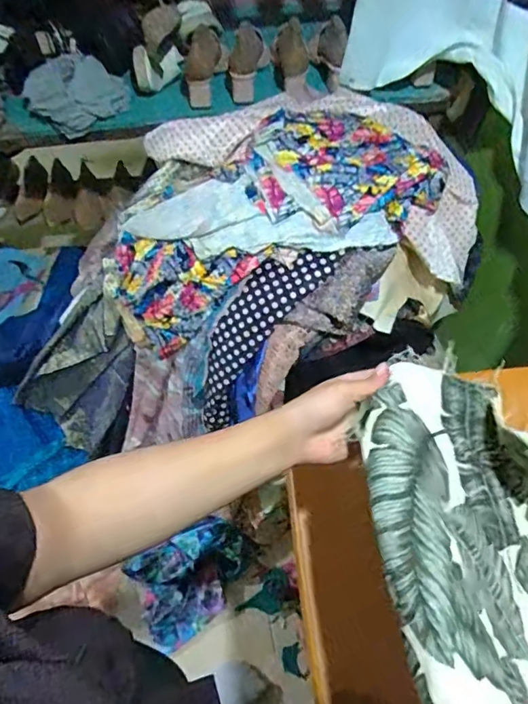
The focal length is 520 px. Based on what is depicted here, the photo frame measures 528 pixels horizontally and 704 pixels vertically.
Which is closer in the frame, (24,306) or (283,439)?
(283,439)

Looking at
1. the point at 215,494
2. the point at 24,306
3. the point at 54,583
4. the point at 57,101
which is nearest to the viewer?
the point at 54,583

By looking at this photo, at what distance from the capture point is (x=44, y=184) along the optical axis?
4.988 ft

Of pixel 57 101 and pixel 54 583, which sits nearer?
pixel 54 583

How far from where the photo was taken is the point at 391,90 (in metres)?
1.14

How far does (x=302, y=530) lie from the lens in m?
0.59

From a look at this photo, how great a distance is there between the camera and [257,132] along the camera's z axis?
899 millimetres

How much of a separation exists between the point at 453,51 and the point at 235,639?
1.32 metres

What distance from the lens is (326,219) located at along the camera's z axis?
2.795 feet

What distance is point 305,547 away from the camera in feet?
1.90

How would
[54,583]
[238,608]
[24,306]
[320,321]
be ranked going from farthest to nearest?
[24,306], [238,608], [320,321], [54,583]

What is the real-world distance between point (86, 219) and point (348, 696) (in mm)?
1331

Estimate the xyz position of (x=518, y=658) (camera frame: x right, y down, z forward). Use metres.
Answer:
(0.214, 0.257, 0.434)

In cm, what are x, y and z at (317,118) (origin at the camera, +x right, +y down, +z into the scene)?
(9.9, -43.0, 95.2)

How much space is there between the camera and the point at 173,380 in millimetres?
1029

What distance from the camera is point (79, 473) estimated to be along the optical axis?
0.39 meters

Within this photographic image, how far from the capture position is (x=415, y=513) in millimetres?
372

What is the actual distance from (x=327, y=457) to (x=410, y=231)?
559mm

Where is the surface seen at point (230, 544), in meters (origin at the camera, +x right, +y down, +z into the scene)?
(-0.080, 0.456, 1.226)

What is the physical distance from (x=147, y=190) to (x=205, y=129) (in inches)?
6.95

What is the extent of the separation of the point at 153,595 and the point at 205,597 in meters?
0.12

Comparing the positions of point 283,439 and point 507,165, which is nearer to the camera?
point 283,439

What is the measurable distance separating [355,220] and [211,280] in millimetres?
261
